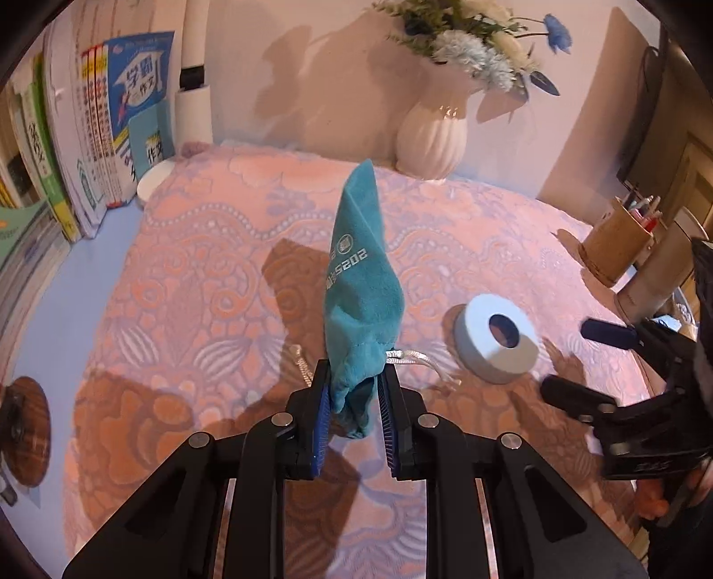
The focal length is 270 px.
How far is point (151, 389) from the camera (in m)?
0.113
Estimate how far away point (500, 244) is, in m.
0.272
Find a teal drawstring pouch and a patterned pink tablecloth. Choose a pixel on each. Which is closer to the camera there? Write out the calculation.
Teal drawstring pouch: pixel (362, 277), depth ≈ 11.4 cm
Patterned pink tablecloth: pixel (200, 277), depth ≈ 16.5 cm
Depths: 11.4 < 16.5
Answer: teal drawstring pouch
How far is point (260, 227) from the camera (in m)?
0.209
